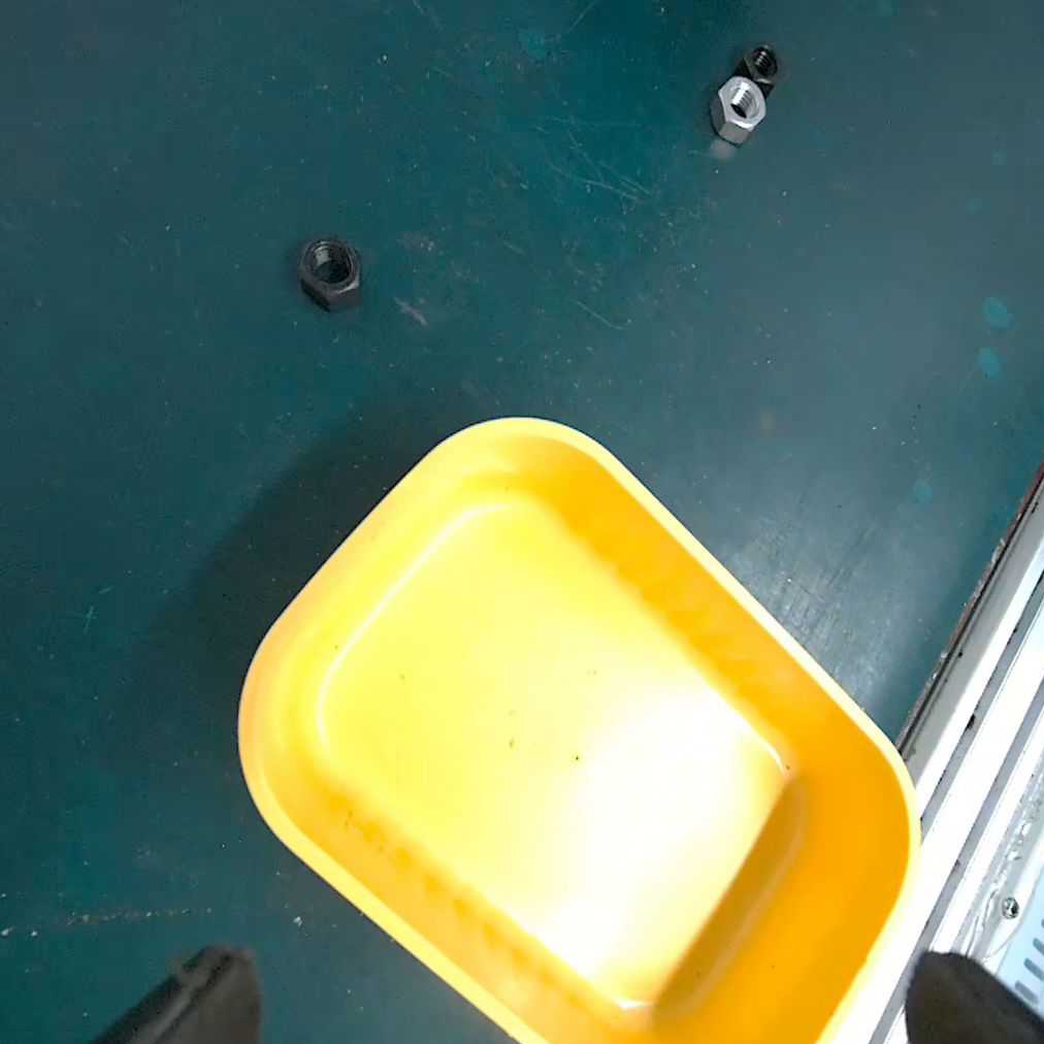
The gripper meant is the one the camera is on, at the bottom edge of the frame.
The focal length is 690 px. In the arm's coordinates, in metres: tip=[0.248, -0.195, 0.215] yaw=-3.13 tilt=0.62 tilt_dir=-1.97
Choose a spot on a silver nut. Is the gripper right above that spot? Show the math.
Silver nut: pixel (735, 105)
Spot straight below the gripper: (451, 777)
Offset right in the image ≈ 0.133 m
Offset up in the image ≈ 0.301 m
Image right, in the arm's axes = (cos(yaw), sin(yaw)) = (cos(-3.13), sin(-3.13)) = (-1.000, -0.012)
Image up, in the arm's axes = (-sin(yaw), cos(yaw)) = (0.012, -1.000)
Move = offset right * image right + offset up * image up = 0.133 * (-1.000, -0.012) + 0.301 * (0.012, -1.000) = (-0.129, -0.303) m
New position = tip + move = (0.248, -0.195) + (-0.129, -0.303) = (0.119, -0.498) m
Distance to move = sqrt((-0.129)^2 + (-0.303)^2) = 0.329 m
Lined up (within 0.02 m)? 0.329 >= 0.02, so no
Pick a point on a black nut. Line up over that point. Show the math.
Black nut: pixel (329, 260)
Spot straight below the gripper: (451, 777)
Offset right in the image ≈ -0.054 m
Offset up in the image ≈ 0.198 m
Image right, in the arm's axes = (cos(yaw), sin(yaw)) = (cos(-3.13), sin(-3.13)) = (-1.000, -0.012)
Image up, in the arm's axes = (-sin(yaw), cos(yaw)) = (0.012, -1.000)
Move = offset right * image right + offset up * image up = -0.054 * (-1.000, -0.012) + 0.198 * (0.012, -1.000) = (0.056, -0.197) m
New position = tip + move = (0.248, -0.195) + (0.056, -0.197) = (0.304, -0.392) m
Distance to move = sqrt(0.056^2 + (-0.197)^2) = 0.205 m
Lined up already (within 0.02 m)? 0.205 >= 0.02, so no
